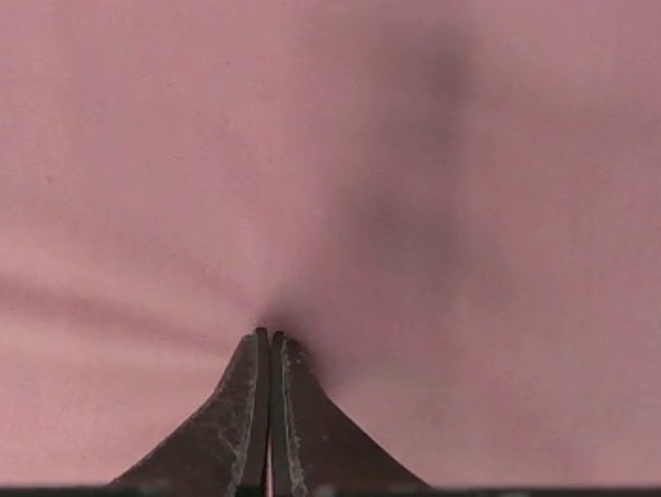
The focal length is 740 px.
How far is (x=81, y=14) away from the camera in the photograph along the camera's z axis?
13.9 cm

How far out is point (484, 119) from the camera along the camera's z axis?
13.7cm

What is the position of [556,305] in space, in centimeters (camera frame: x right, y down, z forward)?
(4.3, 1.1, 14.4)

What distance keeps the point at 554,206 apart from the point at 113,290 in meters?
0.090

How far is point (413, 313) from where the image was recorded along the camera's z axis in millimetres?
147

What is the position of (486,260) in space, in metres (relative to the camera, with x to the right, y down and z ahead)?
(0.030, 0.002, 0.143)

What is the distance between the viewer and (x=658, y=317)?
142 mm

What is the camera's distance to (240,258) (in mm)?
148

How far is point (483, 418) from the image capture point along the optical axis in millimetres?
151

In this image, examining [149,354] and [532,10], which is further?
[149,354]

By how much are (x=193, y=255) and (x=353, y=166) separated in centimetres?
3.7

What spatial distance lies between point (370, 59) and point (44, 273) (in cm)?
8.1

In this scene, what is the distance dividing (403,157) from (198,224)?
4.3 centimetres

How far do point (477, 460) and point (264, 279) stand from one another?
0.058m

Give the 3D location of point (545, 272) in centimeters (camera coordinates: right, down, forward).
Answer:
(4.1, 0.4, 14.2)

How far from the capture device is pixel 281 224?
145 millimetres

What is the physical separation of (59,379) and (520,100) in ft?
0.368

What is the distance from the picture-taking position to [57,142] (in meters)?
0.146

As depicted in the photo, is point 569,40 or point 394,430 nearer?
point 569,40

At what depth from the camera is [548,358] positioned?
14.7 cm
